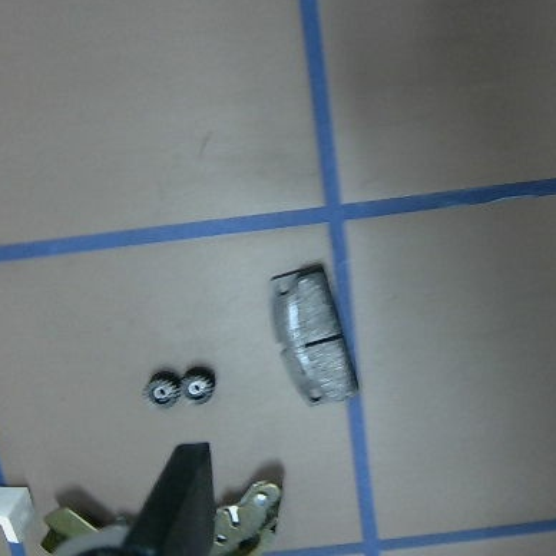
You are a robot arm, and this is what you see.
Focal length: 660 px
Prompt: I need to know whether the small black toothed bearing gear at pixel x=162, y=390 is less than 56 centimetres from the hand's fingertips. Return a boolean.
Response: True

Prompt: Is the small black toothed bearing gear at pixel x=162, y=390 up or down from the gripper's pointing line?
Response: Down

